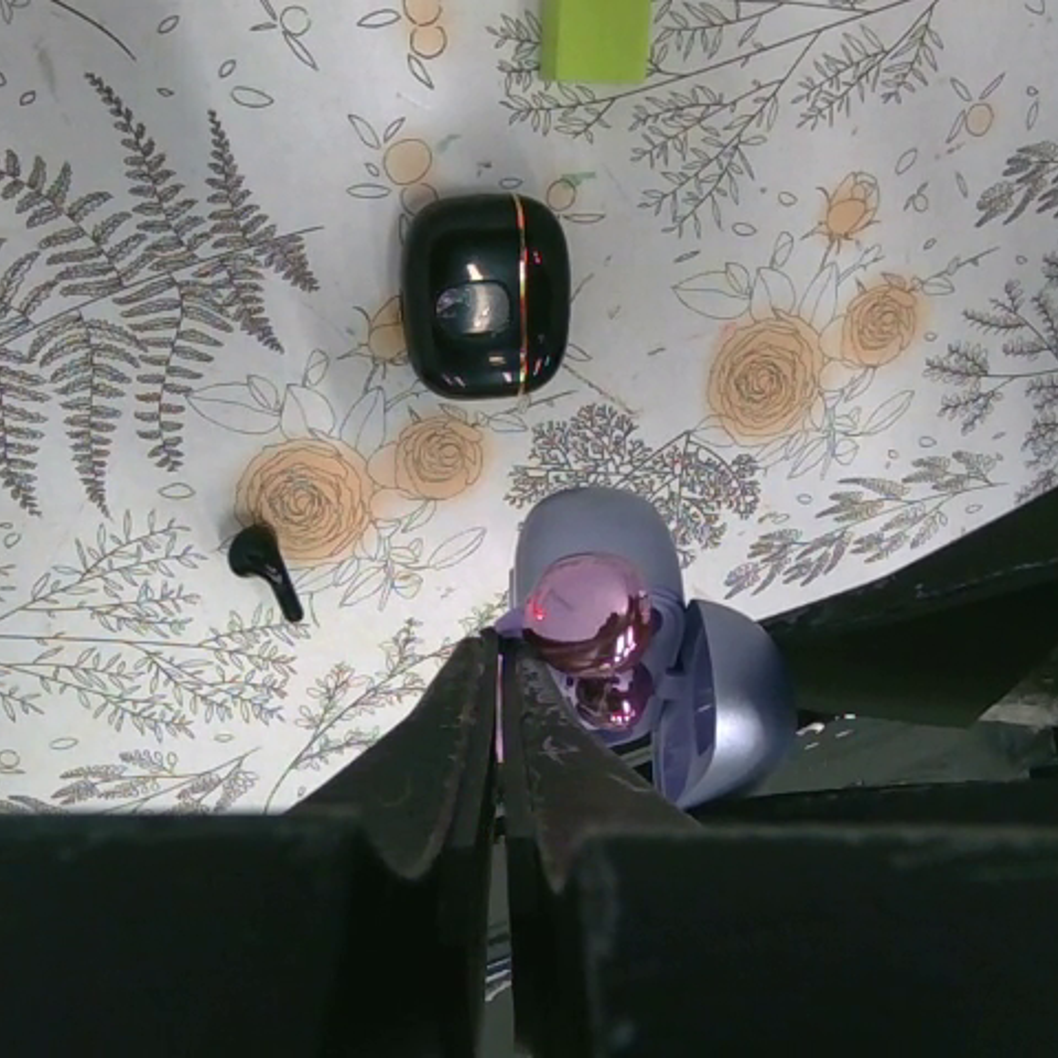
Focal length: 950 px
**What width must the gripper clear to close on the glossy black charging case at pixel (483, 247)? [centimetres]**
About 4.4 cm, judging by the image.

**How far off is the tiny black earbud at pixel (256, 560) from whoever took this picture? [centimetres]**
26.5 cm, roughly.

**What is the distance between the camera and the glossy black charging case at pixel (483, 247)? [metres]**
Roughly 0.239 m.

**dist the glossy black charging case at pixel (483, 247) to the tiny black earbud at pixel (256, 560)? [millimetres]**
About 105 mm apart.

